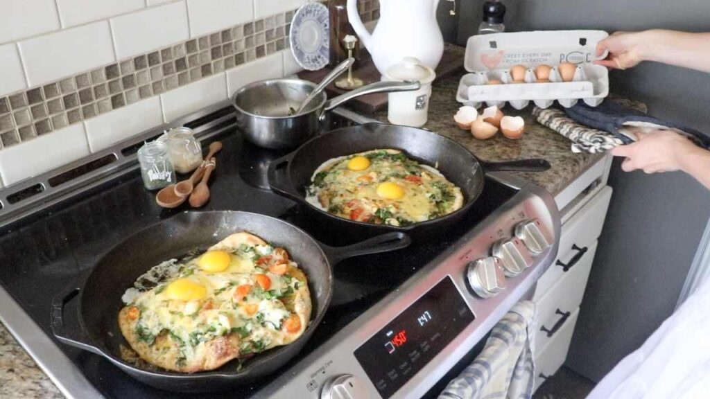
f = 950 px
distance the cardboard egg carton at (530, 56) to the cast iron skillet at (174, 246): 0.83 meters
distance from camera to the stainless steel saucepan at (282, 107): 1.65 meters
nearest pick (the cardboard egg carton at (530, 56), the striped kitchen towel at (501, 361)): the striped kitchen towel
range to the sourdough pizza crust at (226, 342): 1.14 meters
depth diff the spot at pixel (452, 69) - the spot at pixel (353, 198): 0.43 meters
point-to-point distance the sourdough pizza crust at (226, 342)–the striped kitchen towel at (501, 361): 0.45 meters
